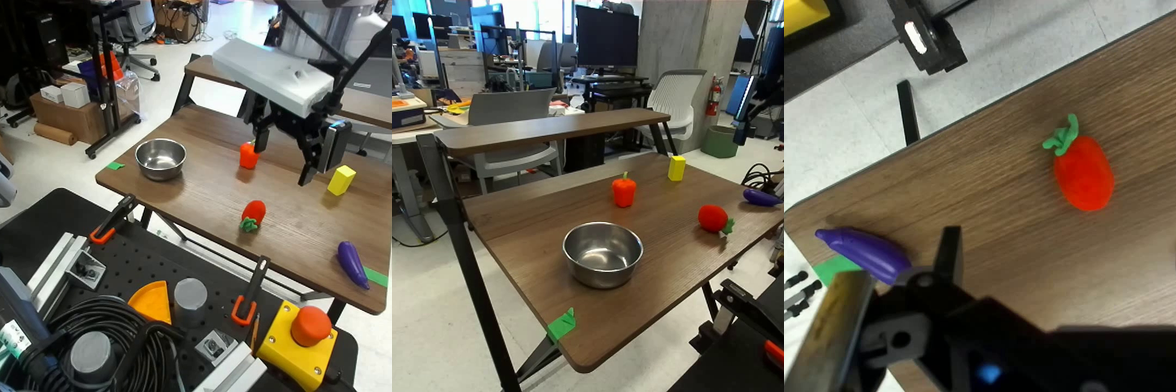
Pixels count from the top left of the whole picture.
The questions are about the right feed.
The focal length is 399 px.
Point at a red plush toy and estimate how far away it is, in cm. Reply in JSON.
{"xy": [1085, 174], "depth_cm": 28.8}
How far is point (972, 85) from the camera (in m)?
0.980
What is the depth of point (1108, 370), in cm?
7.6
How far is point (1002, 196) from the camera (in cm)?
35.5
